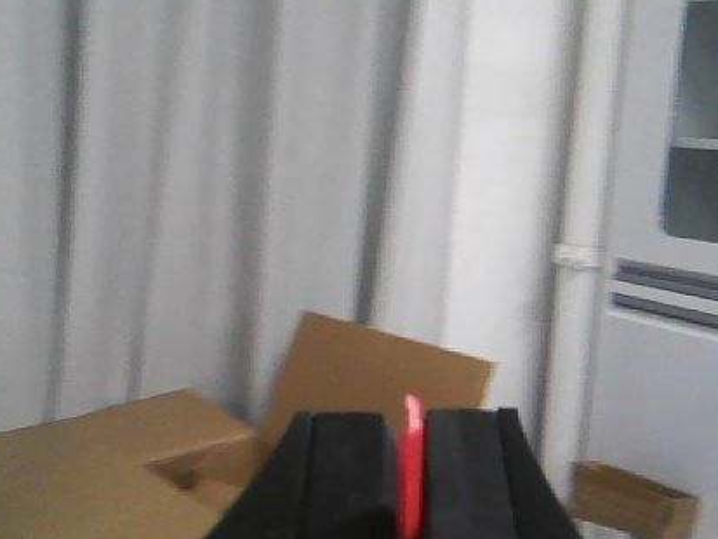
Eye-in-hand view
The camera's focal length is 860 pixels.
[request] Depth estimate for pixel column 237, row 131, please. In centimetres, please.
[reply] 149.0 centimetres
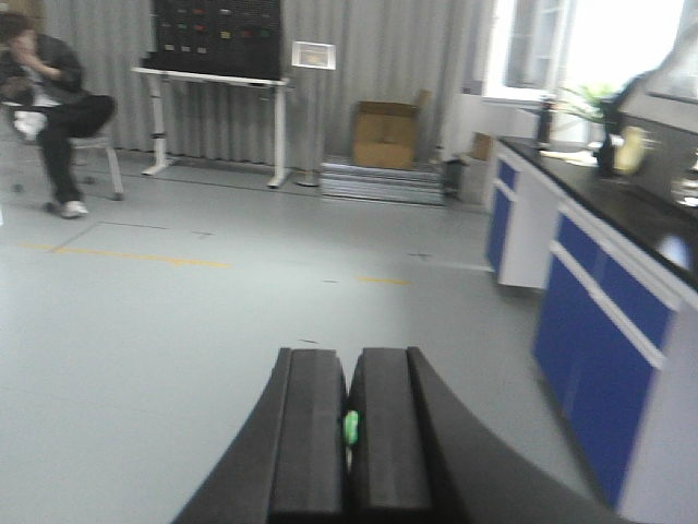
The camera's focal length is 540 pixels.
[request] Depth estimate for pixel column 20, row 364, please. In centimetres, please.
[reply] 186.5 centimetres
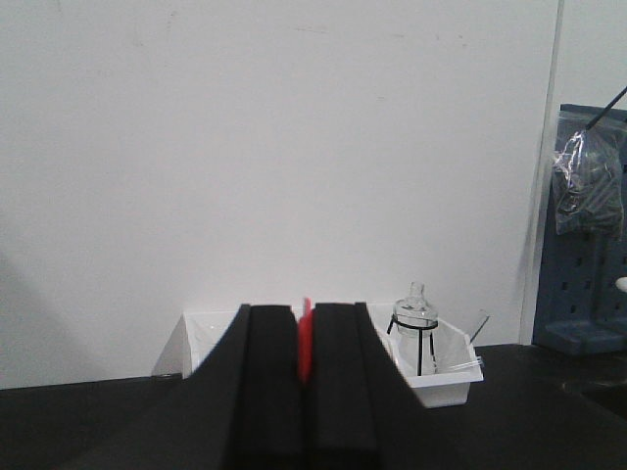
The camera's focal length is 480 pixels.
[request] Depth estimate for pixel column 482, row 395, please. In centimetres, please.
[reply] 85.9 centimetres
